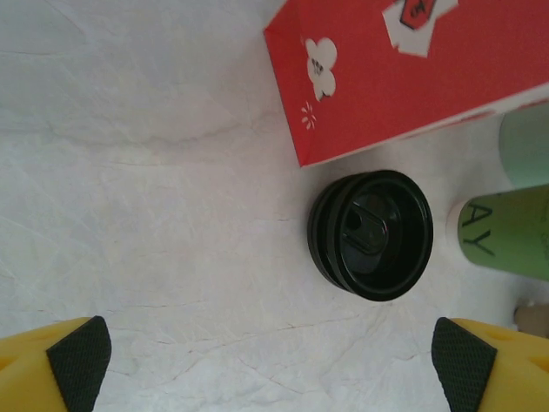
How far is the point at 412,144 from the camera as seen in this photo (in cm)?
31.6

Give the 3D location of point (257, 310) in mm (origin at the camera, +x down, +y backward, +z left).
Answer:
(75, -244, 12)

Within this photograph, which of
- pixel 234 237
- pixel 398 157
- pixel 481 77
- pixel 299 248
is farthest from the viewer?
pixel 398 157

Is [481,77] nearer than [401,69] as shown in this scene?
Yes

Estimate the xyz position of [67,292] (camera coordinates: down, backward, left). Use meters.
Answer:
(0.050, -0.194, 0.120)

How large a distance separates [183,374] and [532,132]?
15.19 inches

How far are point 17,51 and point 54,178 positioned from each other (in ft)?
0.241

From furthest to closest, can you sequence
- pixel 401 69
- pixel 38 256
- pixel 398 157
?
pixel 398 157, pixel 38 256, pixel 401 69

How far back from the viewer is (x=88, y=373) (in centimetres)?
8.4

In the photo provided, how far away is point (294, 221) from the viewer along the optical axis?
0.260m

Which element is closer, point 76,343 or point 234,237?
point 76,343

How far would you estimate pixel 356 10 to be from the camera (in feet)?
0.566

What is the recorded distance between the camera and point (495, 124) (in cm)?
36.9

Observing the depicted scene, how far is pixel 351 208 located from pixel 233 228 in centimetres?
8.3

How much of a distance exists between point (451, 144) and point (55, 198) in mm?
338

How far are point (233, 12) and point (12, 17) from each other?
0.136 metres

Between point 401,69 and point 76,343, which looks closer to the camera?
point 76,343

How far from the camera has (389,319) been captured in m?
0.295

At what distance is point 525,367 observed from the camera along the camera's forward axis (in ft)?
0.218

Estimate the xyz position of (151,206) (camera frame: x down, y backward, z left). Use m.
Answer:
(0.000, -0.216, 0.078)

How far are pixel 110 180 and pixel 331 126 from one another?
5.51 inches

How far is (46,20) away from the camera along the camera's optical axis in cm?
19.6

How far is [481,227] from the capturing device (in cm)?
29.3
